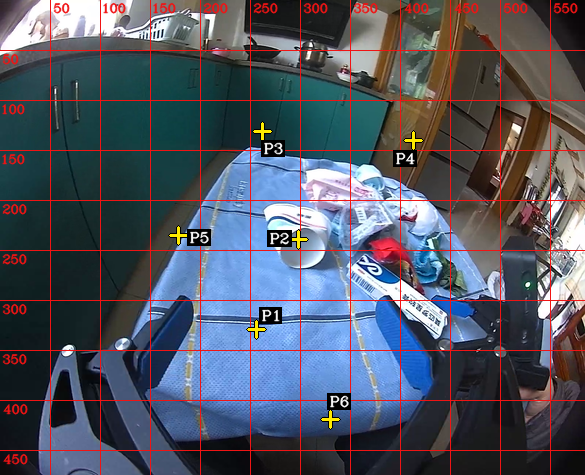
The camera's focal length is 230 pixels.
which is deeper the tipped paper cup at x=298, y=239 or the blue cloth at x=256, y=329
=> the tipped paper cup
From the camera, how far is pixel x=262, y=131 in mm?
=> ~1655 mm
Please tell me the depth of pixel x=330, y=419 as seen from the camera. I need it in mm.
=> ~134 mm
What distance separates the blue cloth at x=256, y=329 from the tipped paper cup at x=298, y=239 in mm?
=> ~100 mm
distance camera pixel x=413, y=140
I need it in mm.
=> ~1200 mm
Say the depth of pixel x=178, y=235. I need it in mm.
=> ~911 mm
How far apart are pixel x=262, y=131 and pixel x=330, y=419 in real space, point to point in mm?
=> ~1817 mm
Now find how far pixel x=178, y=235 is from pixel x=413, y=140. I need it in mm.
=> ~1478 mm
